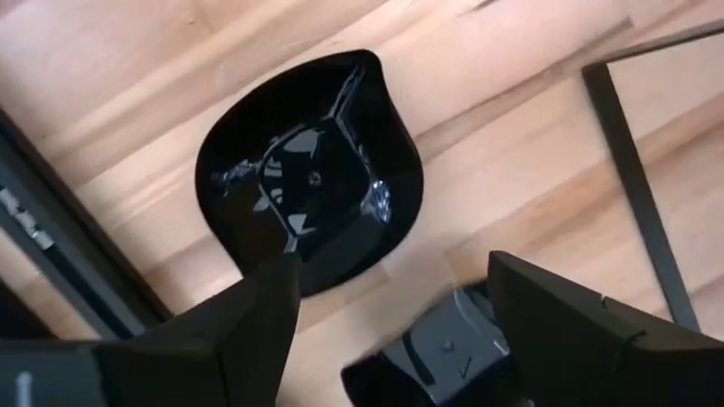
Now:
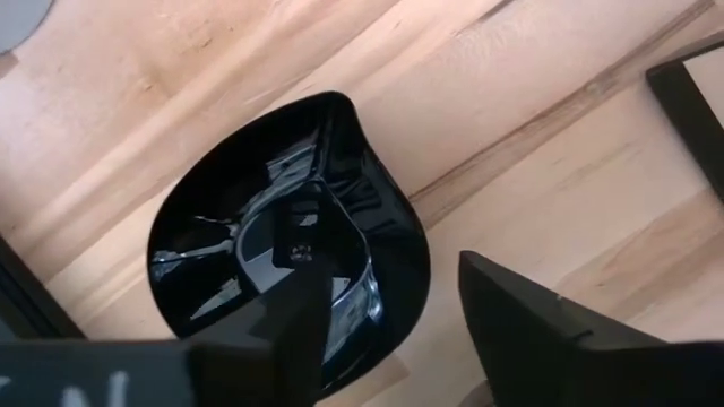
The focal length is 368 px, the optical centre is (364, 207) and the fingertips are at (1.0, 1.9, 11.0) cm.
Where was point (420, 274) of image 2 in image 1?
[418, 197]
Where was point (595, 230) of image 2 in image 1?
[534, 180]
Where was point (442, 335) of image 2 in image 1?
[418, 251]
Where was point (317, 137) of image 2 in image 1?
[347, 85]
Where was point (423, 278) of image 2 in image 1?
[420, 201]
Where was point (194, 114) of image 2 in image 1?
[234, 51]
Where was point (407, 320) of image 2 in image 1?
[400, 233]
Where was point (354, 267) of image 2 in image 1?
[360, 191]
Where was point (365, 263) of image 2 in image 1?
[369, 189]
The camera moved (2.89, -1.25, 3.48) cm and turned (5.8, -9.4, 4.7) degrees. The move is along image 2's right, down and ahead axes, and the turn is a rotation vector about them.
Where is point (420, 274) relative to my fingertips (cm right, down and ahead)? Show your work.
Same point in image 1: (418, 197)
Lens distortion: small
With the camera's turn undone = (418, 197) rotated by (-5.8, 9.4, -4.7) degrees = (482, 228)
Parallax in x = 482 - 420 = 62 px
Pixels from centre = 482 - 364 = 118 px
Depth = (focal length · move right - pixels from centre · move ahead) / parallax = (368 · 2.89 - 118 · 3.48) / 62 = (1063.52 - 410.64) / 62 = 652.88 / 62 = 10.5 cm
Right of the camera = (x - centre x) · depth / focal length = (420 - 364) · 10.5 / 368 = 1.6 cm
Down from the camera = (y - centre y) · depth / focal length = (274 - 207) · 10.5 / 368 = 1.9 cm
Offset = (right, down, depth) - fingertips = (1.6, 1.9, 10.5) - (1.0, 1.9, 11.0) = (0.6, 0.0, -0.5) cm
Between the fingers? yes
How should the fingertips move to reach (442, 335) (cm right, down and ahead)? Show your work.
Same point in image 1: (418, 251)
Lens distortion: small
With the camera's turn undone = (418, 251) rotated by (-5.8, 9.4, -4.7) degrees = (489, 285)
Parallax in y = 285 - 335 = -50 px
Pixels from centre = 285 - 207 = 78 px
Depth = (focal length · move down - pixels from centre · move ahead) / parallax = (368 · (-1.25) - 78 · 3.48) / (-50) = (-460 - 271.44) / (-50) = -731.44 / (-50) = 14.6 cm
Right of the camera = (x - centre x) · depth / focal length = (442 - 364) · 14.6 / 368 = 3.1 cm
Down from the camera = (y - centre y) · depth / focal length = (335 - 207) · 14.6 / 368 = 5.1 cm
Offset = (right, down, depth) - fingertips = (3.1, 5.1, 14.6) - (1.0, 1.9, 11.0) = (2.1, 3.2, 3.6) cm
Between the fingers? no
